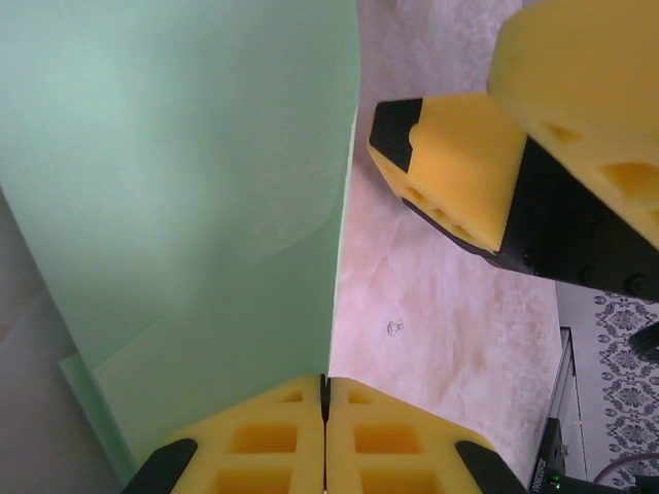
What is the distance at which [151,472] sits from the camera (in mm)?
55

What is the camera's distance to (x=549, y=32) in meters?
0.06

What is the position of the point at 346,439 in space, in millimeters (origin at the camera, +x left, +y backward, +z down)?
(-4, -64, 30)

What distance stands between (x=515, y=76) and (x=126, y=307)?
0.08m

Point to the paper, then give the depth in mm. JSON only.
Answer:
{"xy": [185, 165], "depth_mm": 96}

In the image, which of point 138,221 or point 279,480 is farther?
point 138,221

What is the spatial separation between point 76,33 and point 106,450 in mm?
82

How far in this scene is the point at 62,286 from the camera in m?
0.07

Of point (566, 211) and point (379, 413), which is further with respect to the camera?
point (566, 211)

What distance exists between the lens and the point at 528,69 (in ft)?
0.20

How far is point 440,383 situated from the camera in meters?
0.21

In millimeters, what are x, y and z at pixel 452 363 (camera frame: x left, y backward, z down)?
(-72, -225, 63)

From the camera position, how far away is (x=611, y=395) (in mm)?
595

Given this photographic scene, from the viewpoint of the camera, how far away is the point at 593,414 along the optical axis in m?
0.61

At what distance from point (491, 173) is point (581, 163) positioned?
0.07 metres

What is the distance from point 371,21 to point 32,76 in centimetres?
14.6

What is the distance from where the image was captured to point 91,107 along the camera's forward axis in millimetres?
79

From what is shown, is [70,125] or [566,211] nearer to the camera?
[70,125]
